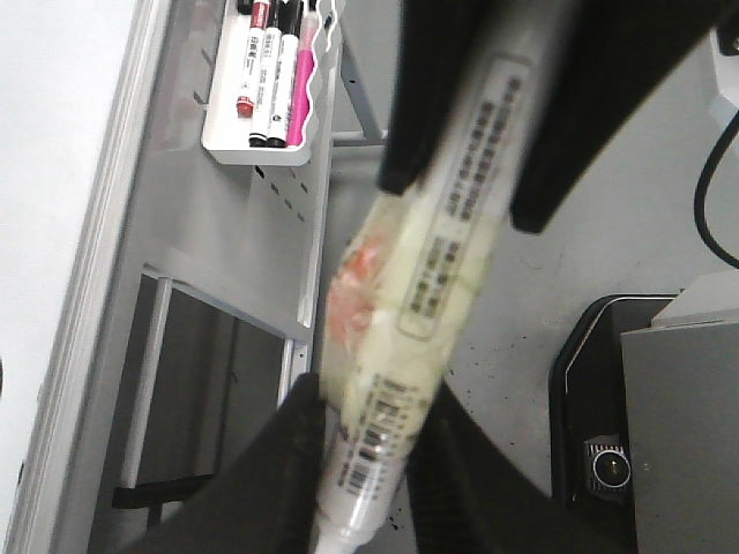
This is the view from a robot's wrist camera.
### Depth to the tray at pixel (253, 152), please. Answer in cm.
The tray at pixel (253, 152) sits about 44.8 centimeters away.

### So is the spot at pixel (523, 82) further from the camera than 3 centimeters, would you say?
yes

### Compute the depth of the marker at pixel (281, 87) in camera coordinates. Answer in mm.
Its depth is about 466 millimeters.

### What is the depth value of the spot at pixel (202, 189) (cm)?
Looks like 44.7 centimeters.

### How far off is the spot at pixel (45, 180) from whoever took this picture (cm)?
Around 27.1 centimeters.

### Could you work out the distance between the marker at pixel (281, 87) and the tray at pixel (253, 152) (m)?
roughly 0.063 meters

